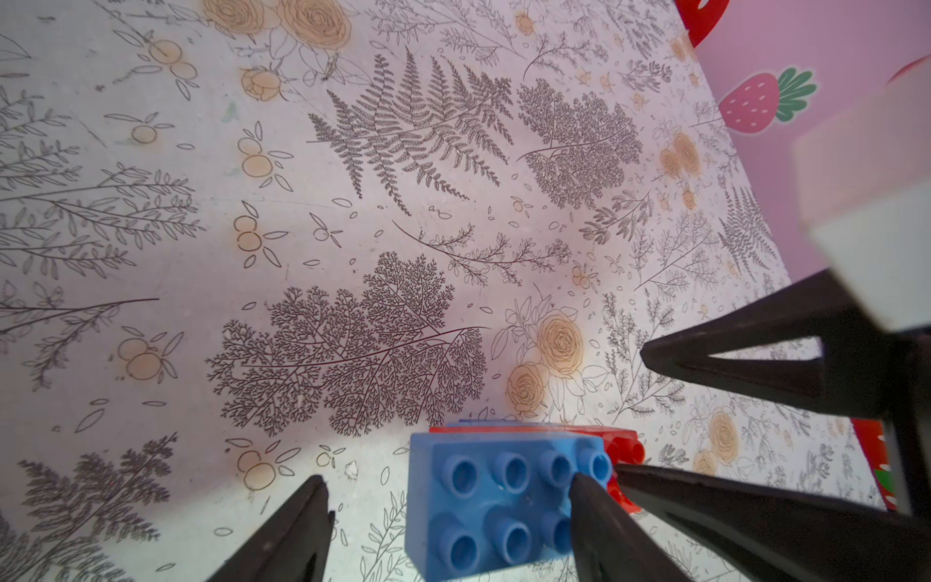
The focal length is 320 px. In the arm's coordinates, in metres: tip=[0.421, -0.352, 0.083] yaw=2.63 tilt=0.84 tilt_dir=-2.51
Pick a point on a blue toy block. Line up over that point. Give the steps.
Blue toy block: at (489, 483)
Where the gripper would land: (453, 486)
Offset right in the picture ≈ 0.004 m
Offset up in the picture ≈ 0.002 m
Picture right, in the arm's axes = (cos(yaw), sin(yaw)) = (cos(2.63), sin(2.63)) = (-0.872, 0.490)
Picture up, in the arm's axes = (-sin(yaw), cos(yaw)) = (-0.490, -0.872)
Move = offset right * picture right + offset up * picture up = 0.004 * (-0.872, 0.490) + 0.002 * (-0.490, -0.872) = (-0.004, 0.000) m
New position = tip + move = (0.421, -0.352) + (-0.004, 0.000) = (0.417, -0.352) m
Length of the move = sqrt((-0.004)^2 + 0.000^2) = 0.004 m
Lined up before moving (within 0.02 m)? 0.004 < 0.02, so yes
